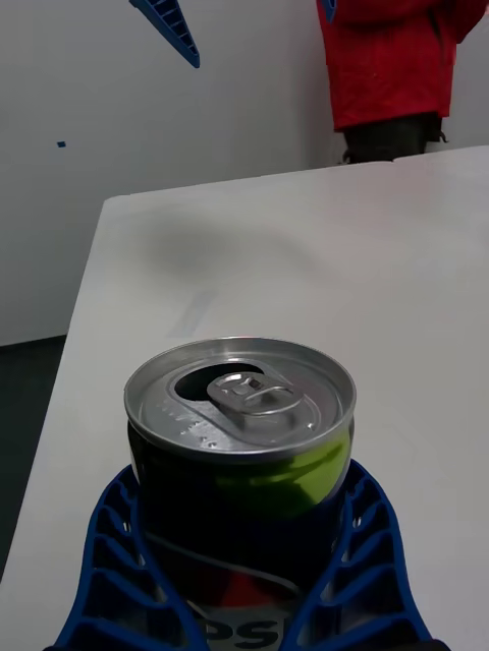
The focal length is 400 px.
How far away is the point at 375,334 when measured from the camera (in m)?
0.29

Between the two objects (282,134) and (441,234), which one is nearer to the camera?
(441,234)

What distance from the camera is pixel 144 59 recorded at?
129.3 centimetres

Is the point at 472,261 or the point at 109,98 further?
the point at 109,98

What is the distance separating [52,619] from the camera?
14.5cm

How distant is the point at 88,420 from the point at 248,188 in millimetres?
572

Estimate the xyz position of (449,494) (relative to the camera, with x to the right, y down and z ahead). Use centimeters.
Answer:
(9.3, 7.4, 17.6)

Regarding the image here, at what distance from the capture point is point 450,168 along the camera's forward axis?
736mm

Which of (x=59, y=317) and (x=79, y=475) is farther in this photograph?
(x=59, y=317)

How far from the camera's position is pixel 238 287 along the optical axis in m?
0.37

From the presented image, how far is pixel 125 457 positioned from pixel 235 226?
0.39 meters

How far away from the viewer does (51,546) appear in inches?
6.67

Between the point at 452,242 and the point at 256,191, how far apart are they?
353mm

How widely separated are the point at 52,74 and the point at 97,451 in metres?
1.50

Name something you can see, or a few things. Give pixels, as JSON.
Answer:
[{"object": "can", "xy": [246, 408]}]

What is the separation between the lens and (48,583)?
0.513 ft

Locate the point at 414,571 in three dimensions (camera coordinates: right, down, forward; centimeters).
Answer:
(6.6, 9.2, 15.0)

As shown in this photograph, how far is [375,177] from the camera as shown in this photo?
72.7 cm
